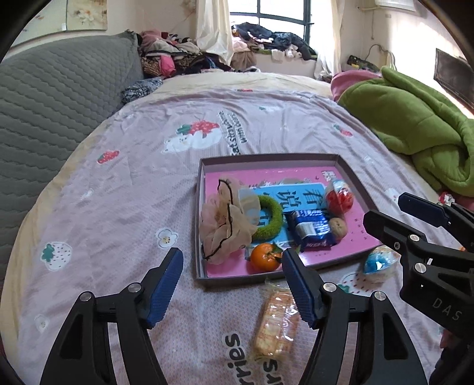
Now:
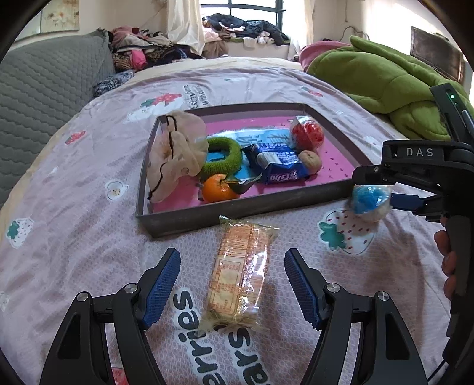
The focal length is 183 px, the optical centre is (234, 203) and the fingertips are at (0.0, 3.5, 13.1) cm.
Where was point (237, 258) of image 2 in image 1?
[279, 318]
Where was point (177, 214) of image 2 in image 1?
[231, 278]
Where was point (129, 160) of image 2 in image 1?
[175, 205]
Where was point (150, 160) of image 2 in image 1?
[202, 218]
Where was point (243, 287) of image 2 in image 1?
[281, 337]
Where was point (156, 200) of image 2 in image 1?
[212, 262]
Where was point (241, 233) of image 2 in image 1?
[282, 299]
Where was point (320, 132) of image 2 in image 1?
[351, 201]
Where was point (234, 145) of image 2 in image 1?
[276, 209]
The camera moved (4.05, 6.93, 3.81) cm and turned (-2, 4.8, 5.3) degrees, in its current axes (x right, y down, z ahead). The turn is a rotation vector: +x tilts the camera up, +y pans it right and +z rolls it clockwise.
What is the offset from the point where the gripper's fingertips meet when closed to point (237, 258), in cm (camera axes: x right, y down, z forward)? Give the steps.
In image 1: (279, 318)
Lens distortion: too large to triangulate
Depth by eye ~ 12.9 cm
Right of the camera = (x - centre x) * depth / focal length = (237 - 234) * 12.9 / 183 = 0.2 cm
Down from the camera = (y - centre y) * depth / focal length = (258 - 203) * 12.9 / 183 = 3.9 cm
From the fingertips = (right, down, depth) - fingertips = (0.2, 3.9, 12.9) - (0.0, 3.5, 13.1) = (0.2, 0.4, -0.2) cm
Between the fingers? yes
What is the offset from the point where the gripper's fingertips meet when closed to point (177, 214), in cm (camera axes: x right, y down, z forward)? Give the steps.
In image 1: (231, 278)
Lens distortion: too large to triangulate
Depth by eye ~ 15.7 cm
Right of the camera = (x - centre x) * depth / focal length = (177 - 234) * 15.7 / 183 = -4.9 cm
Down from the camera = (y - centre y) * depth / focal length = (214 - 203) * 15.7 / 183 = 0.9 cm
From the fingertips = (right, down, depth) - fingertips = (-4.9, 0.9, 15.7) - (0.0, 3.5, 13.1) = (-4.9, -2.6, 2.6) cm
Between the fingers? no
